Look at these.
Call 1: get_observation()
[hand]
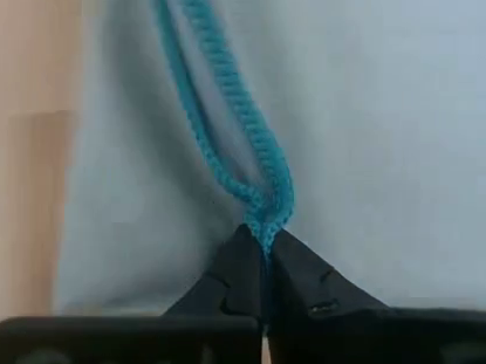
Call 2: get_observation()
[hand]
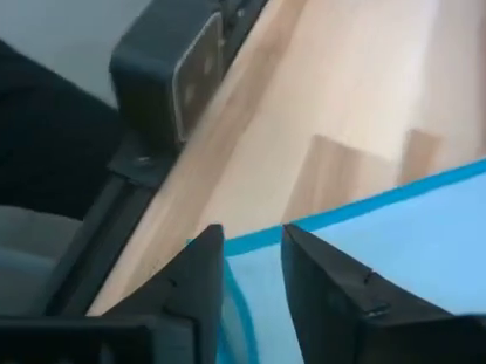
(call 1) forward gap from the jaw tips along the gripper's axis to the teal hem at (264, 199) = 0.019m
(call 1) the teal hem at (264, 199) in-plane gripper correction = right by 0.005m; up by 0.003m
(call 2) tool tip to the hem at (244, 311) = 0.049m
